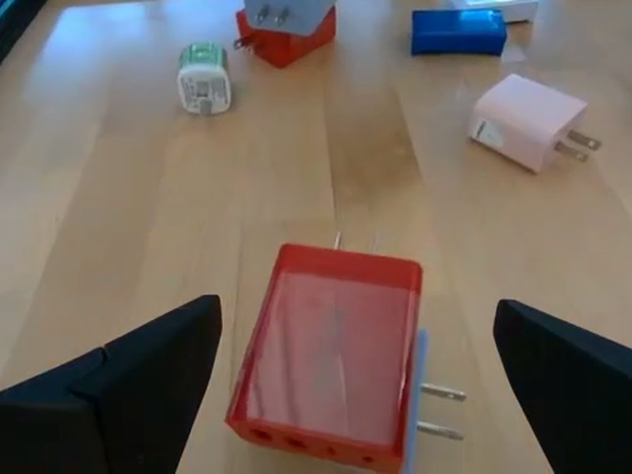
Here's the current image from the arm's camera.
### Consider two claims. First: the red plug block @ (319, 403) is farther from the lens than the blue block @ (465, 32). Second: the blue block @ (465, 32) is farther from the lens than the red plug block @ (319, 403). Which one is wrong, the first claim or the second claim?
the first claim

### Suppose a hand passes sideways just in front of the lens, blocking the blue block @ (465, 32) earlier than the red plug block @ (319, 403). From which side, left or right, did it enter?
right

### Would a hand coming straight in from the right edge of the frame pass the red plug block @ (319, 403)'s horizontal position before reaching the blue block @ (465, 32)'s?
no

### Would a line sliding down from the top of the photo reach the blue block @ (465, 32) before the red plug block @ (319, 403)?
yes

